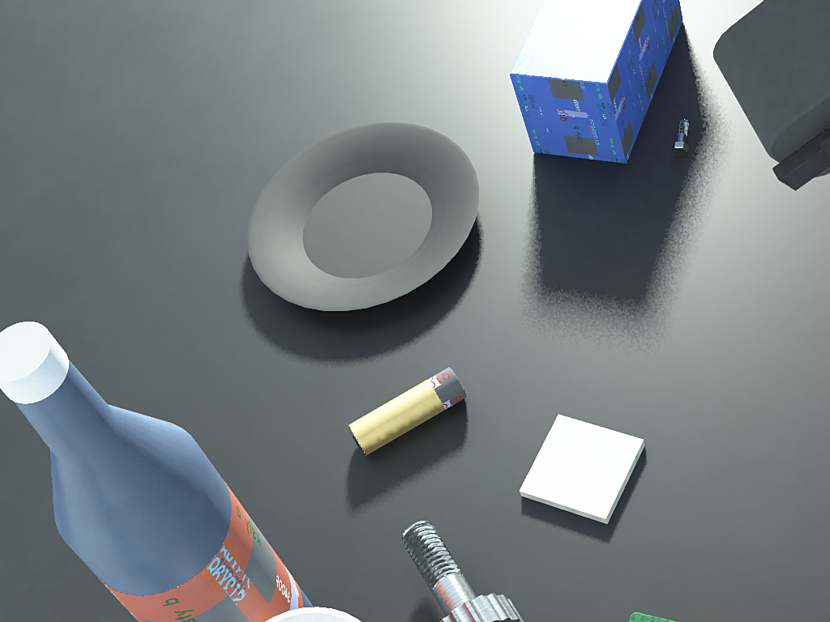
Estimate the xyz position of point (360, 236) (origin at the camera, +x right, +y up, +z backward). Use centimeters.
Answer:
(-3.6, 5.0, -104.5)

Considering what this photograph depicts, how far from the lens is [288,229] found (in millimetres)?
1059

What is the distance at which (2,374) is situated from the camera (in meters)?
0.648

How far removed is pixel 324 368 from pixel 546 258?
0.156m

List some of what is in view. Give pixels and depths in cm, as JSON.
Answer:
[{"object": "bottle", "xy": [142, 499], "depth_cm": 70.8}, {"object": "tile", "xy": [582, 468], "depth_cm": 89.4}]

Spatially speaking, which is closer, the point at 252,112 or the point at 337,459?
the point at 337,459

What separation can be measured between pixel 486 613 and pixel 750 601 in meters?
0.140

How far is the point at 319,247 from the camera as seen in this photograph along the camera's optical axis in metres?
1.048

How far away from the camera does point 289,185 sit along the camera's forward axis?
1.077 m

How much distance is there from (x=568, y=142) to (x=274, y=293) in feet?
0.712

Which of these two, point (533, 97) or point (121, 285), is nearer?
point (533, 97)

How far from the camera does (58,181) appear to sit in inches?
45.69

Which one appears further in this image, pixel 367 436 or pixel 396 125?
pixel 396 125

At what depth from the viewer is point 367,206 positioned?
1.059 metres

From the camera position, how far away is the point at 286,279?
3.370 feet

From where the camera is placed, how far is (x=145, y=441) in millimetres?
711

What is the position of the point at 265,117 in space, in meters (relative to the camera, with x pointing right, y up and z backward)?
(-0.108, 0.140, -1.142)

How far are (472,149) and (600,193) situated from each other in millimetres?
102
